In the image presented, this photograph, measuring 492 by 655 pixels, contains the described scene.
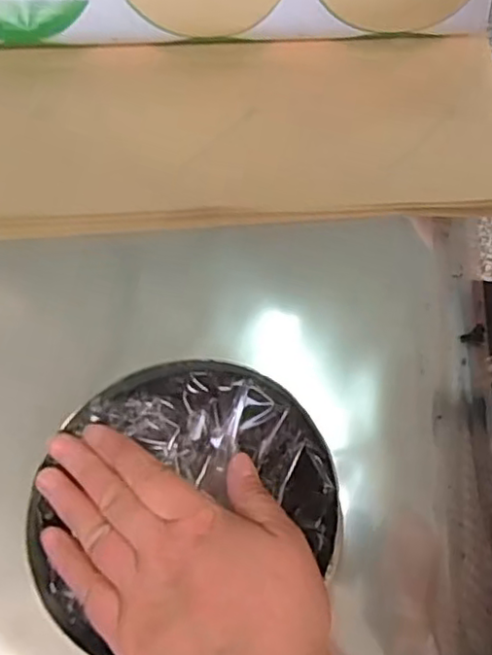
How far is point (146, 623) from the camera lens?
1.065 feet

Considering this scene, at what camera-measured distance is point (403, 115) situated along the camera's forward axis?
1.663 ft

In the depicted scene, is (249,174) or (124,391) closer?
(124,391)

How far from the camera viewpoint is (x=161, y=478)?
1.169ft

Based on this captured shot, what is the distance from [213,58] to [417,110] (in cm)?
18.2

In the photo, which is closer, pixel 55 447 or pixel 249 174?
pixel 55 447

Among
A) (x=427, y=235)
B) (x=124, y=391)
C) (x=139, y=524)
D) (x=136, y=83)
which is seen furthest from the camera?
(x=136, y=83)

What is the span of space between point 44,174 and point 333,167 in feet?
0.738

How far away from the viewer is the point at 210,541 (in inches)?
13.07

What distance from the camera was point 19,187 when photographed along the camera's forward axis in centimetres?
50.2

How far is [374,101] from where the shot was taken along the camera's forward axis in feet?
1.679

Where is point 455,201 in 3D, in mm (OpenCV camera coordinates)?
(161, -97, 463)

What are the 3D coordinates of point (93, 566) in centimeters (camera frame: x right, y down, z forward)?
(-7.6, 12.2, 34.9)

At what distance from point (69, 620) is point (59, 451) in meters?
0.087

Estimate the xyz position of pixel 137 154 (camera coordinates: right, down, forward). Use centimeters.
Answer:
(-8.4, -13.9, 50.8)

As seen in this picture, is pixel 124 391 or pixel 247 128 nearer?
pixel 124 391

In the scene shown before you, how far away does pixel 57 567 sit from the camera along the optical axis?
35.8 cm

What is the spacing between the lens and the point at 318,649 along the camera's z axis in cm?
29.8

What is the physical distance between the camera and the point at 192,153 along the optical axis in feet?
1.656

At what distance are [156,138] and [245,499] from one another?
0.300 m

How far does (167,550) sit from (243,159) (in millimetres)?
300

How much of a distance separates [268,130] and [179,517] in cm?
31.2

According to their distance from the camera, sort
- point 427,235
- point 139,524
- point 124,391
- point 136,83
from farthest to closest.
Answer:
1. point 136,83
2. point 427,235
3. point 124,391
4. point 139,524
